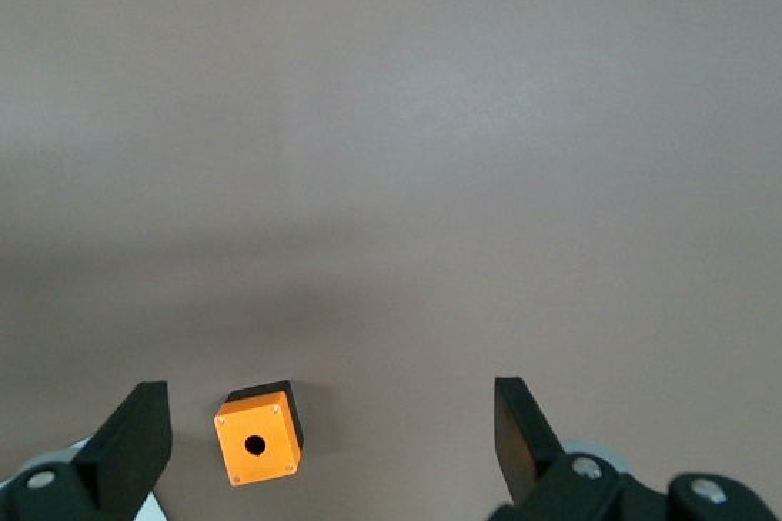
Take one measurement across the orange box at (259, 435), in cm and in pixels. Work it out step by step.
Physical size ≈ 9.5 cm
Endpoints: (249, 389), (269, 478)
Size in pixels = √((269 − 249)² + (478 − 389)²) = 91 px
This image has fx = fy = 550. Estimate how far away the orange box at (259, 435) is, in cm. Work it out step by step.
Distance = focal length × physical size ÷ size in pixels = 550 × 9.5 ÷ 91 = 57.4 cm
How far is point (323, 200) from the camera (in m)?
0.623
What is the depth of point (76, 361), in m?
0.646
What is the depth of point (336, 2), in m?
0.606
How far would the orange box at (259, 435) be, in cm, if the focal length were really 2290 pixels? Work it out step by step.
Distance = focal length × physical size ÷ size in pixels = 2290 × 9.5 ÷ 91 = 239.1 cm
